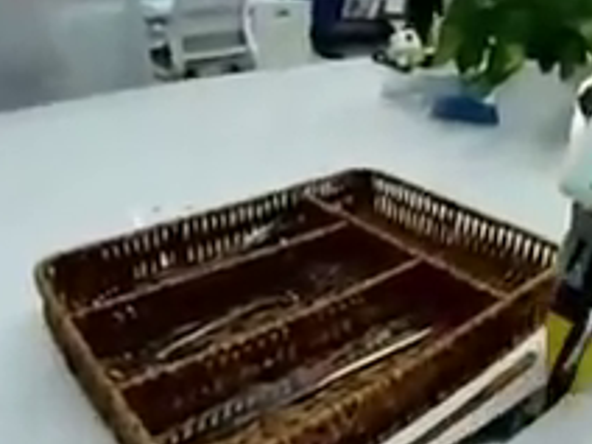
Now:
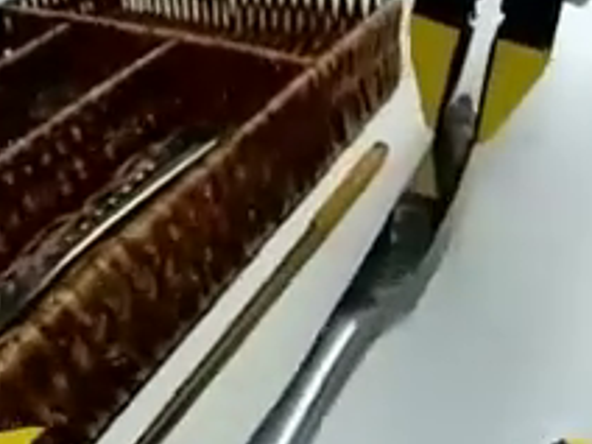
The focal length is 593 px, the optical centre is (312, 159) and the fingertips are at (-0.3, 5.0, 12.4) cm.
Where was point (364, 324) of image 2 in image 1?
out of view
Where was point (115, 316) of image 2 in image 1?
[359, 414]
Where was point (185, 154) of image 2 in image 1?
[412, 332]
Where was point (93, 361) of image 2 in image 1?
[341, 434]
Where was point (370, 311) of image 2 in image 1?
[499, 436]
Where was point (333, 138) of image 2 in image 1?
[504, 344]
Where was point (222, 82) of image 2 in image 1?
[441, 289]
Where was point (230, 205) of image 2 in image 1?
[439, 372]
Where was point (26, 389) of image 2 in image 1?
[301, 439]
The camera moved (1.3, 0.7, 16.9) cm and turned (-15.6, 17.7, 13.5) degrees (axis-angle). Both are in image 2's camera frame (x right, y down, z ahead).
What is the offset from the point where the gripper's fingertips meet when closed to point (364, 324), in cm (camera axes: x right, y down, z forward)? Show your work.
In image 1: out of view, so can't triangulate
Depth by eye ≈ 19.7 cm
Right of the camera = (x - centre x) * depth / focal length = (364 - 312) * 19.7 / 593 = 1.7 cm
Down from the camera = (y - centre y) * depth / focal length = (324 - 159) * 19.7 / 593 = 5.5 cm
Offset = (right, down, depth) - fingertips = (1.7, 5.5, 19.7) - (-0.3, 5.0, 12.4) = (2.0, 0.5, 7.3) cm
If I closed now, would that point be between the fingertips? no
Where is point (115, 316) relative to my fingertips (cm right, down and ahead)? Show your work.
In image 1: (359, 414)
Lens distortion: too large to triangulate
Depth by eye ≈ 16.3 cm
Right of the camera ≈ -5.8 cm
Down from the camera ≈ 4.6 cm
Offset = (right, down, depth) - fingertips = (-5.8, 4.6, 16.3) - (-0.3, 5.0, 12.4) = (-5.5, -0.4, 3.9) cm
If I closed now, would that point be between the fingertips? no
